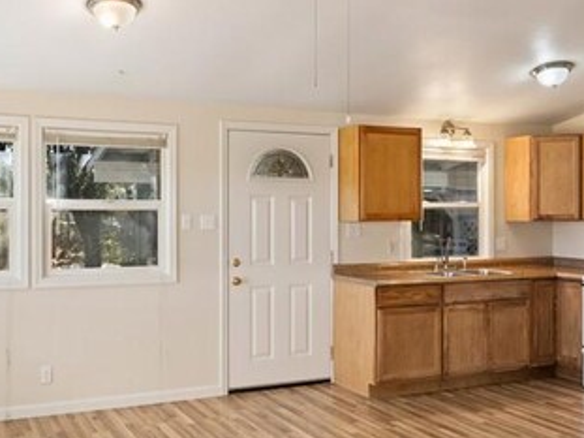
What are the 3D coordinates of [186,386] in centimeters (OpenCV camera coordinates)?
(-79, 124, 501)

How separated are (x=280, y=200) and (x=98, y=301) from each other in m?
1.61

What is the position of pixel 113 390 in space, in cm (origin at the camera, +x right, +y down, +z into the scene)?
(-127, 121, 474)

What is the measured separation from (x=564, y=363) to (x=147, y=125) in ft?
12.9

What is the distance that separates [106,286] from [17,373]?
0.81m

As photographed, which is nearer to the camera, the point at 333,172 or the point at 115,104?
the point at 115,104

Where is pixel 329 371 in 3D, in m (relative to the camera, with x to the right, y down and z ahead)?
(0.29, 1.24, 5.58)

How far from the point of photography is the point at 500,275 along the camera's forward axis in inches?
223

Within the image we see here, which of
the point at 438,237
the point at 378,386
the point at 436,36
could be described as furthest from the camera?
the point at 438,237

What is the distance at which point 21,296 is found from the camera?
14.6 ft

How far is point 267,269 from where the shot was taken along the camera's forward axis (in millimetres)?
5333

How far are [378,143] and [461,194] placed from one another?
4.17 feet

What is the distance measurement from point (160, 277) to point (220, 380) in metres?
0.92

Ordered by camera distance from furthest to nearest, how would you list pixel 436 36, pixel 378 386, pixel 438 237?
pixel 438 237, pixel 378 386, pixel 436 36

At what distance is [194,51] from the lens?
163 inches

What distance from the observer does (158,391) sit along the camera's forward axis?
4897 mm

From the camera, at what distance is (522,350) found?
5704mm

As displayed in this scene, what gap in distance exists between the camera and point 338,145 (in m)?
5.59

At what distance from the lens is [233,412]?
4690 millimetres

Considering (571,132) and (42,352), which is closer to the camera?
(42,352)

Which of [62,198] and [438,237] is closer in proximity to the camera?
[62,198]

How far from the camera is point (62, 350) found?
458 cm

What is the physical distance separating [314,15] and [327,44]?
0.42m
